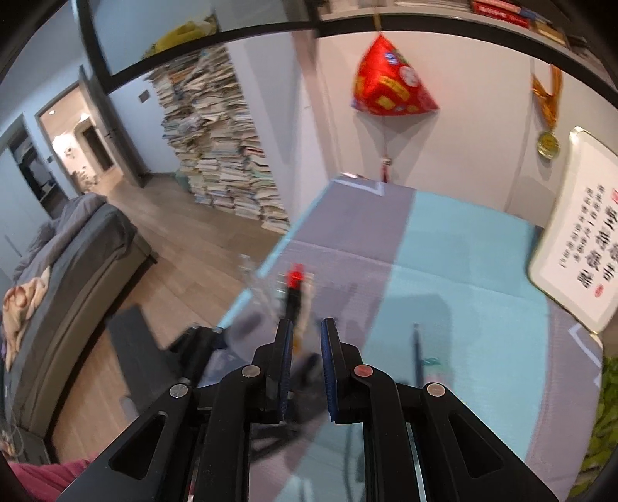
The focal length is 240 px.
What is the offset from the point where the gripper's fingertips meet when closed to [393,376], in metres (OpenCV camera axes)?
(0.091, 0.085, 0.092)

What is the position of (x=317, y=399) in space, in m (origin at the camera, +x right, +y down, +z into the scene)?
(0.011, 0.146, 0.224)

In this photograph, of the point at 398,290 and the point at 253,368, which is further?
the point at 398,290

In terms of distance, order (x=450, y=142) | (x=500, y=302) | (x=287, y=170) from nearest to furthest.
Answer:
(x=500, y=302)
(x=450, y=142)
(x=287, y=170)

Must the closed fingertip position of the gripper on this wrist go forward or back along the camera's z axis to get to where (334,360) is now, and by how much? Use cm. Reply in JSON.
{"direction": "back", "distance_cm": 4.3}

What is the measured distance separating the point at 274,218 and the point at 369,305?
0.947 m

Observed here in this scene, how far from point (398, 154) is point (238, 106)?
1.980 feet

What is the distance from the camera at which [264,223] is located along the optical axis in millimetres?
1231

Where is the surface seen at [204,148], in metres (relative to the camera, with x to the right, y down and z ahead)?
(-0.546, -0.613, 1.074)

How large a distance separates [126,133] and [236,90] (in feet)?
8.891

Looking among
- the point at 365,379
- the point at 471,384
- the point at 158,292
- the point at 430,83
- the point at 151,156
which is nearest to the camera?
the point at 365,379

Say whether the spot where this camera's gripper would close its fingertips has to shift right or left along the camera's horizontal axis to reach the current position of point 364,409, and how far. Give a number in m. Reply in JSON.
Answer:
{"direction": "right", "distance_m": 0.018}

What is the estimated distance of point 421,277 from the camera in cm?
28.7

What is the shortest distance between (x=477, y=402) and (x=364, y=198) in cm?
36.6

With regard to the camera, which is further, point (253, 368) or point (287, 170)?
point (287, 170)

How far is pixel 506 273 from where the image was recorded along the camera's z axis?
0.252 m

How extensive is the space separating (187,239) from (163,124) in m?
0.745

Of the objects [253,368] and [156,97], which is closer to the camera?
[253,368]

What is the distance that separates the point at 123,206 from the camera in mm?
2208

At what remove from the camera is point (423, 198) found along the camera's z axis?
0.381 m

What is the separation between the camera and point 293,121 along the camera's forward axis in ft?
1.910

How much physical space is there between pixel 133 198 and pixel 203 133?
81.79 inches

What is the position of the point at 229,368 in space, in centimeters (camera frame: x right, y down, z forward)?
(-9.7, 13.0, 26.4)

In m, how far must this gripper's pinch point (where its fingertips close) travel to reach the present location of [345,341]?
0.148

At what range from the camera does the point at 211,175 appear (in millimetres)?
1218

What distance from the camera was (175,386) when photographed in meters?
0.065

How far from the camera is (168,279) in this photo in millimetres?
1160
